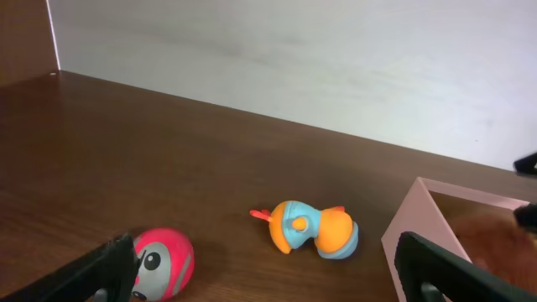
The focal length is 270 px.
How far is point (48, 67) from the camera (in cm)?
60.6
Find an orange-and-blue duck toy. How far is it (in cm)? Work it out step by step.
Pixel: (299, 222)
Endpoints: (270, 225), (357, 235)
Span in the image = sqrt((357 - 270)^2 + (235 - 225)^2) = 88 px
Physical span ≈ 9.6 cm
Distance from the camera = focal length * physical span / span in the image = 270 * 9.6 / 88 = 29.5 cm
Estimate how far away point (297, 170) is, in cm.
45.5
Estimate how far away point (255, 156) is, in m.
0.47
